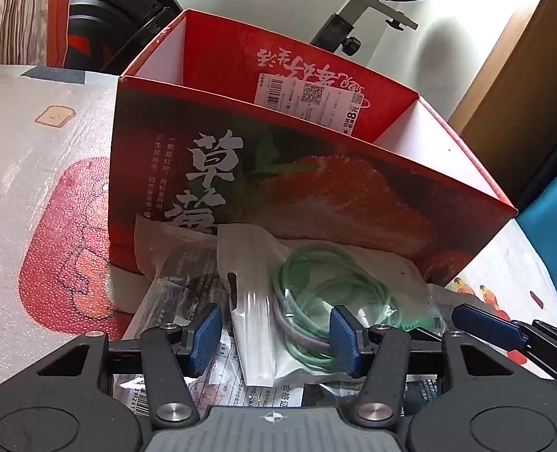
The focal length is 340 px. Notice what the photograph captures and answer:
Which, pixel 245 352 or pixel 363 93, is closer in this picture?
pixel 245 352

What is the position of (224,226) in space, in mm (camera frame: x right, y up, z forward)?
(-35, 0, 217)

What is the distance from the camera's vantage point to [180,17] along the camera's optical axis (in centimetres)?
27.5

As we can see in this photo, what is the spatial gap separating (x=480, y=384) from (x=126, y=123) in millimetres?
186

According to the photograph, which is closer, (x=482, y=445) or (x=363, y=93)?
(x=482, y=445)

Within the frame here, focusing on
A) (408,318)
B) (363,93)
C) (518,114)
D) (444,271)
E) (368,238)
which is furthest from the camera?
(518,114)

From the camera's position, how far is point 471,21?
617mm

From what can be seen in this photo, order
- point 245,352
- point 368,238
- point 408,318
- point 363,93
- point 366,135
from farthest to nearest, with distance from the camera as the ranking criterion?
point 366,135, point 363,93, point 368,238, point 408,318, point 245,352

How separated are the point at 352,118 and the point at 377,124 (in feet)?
0.122

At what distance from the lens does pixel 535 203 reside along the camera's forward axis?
0.541m

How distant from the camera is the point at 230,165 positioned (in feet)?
0.619

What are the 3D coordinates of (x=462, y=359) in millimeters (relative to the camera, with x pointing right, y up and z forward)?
(47, -34, 73)

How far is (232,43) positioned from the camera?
1.098 feet

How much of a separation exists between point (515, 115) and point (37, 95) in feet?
2.870

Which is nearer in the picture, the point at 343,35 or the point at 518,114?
the point at 518,114

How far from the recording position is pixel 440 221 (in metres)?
0.235

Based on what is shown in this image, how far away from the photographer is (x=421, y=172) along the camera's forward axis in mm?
202

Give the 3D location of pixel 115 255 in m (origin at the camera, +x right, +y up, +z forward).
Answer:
(-0.116, -0.021, 0.224)

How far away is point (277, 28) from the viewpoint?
0.990 metres

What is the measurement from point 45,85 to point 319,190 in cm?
38.8

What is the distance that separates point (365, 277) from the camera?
0.193m

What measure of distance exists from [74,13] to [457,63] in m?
0.944

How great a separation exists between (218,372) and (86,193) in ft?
0.639
